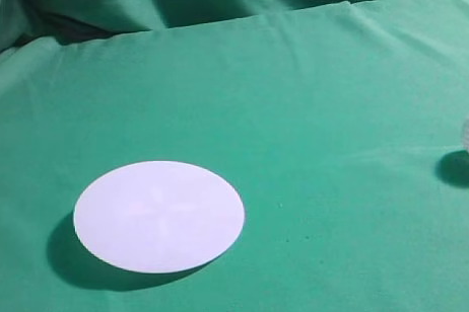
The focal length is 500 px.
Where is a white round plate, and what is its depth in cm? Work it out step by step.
Position in the image: (152, 217)
Edge pixels: (74, 217), (244, 217)
Span in pixels = 244 - 74 = 170 px
Actual span ≈ 10.8 cm
Distance = focal length * actual span / span in pixels = 500 * 10.8 / 170 = 31.8 cm
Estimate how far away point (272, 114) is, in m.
0.413
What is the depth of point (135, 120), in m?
0.427
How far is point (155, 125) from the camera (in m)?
0.418
